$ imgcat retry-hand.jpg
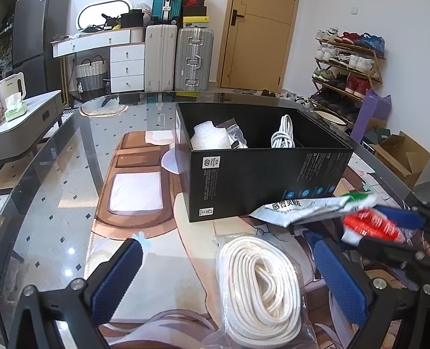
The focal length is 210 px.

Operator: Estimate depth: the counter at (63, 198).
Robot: approximately 0.189 m
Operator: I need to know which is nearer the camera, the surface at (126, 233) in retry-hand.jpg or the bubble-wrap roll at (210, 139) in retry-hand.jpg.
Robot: the surface at (126, 233) in retry-hand.jpg
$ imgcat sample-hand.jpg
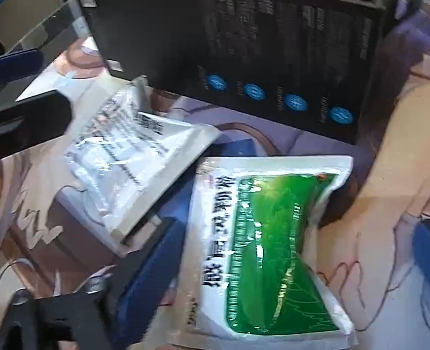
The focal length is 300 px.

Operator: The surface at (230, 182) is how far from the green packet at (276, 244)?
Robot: approximately 0.032 m
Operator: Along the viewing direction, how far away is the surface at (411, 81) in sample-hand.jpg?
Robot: approximately 0.148 m
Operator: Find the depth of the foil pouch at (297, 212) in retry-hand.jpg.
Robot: approximately 0.150 m
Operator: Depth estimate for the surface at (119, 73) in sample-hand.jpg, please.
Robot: approximately 0.197 m
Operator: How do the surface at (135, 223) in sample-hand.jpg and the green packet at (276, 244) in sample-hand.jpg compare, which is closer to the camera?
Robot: the green packet at (276, 244) in sample-hand.jpg
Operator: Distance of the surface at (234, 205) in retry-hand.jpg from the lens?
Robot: approximately 0.184 m
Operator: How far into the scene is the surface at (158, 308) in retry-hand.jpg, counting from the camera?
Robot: approximately 0.116 m
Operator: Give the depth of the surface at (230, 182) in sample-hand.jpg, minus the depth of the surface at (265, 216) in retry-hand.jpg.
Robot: -0.056 m
